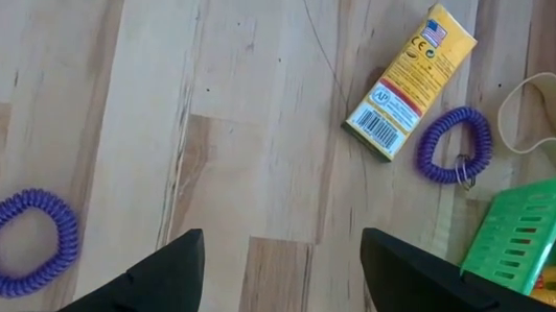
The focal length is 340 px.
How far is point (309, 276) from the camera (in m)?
0.201
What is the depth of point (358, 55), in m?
0.210
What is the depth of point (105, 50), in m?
0.180
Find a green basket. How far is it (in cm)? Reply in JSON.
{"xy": [535, 209], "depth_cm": 18.8}
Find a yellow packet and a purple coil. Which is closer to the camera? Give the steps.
Yellow packet: pixel (381, 123), depth ≈ 19.8 cm
Purple coil: pixel (10, 287), depth ≈ 16.3 cm
Comparison: 16.3 < 19.8
Closer to the camera: purple coil
